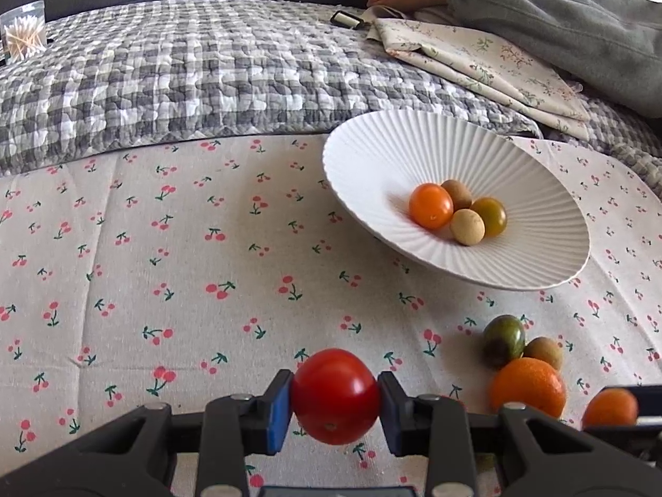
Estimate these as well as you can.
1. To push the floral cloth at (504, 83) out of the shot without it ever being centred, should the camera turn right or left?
left
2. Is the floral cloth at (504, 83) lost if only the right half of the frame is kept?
no
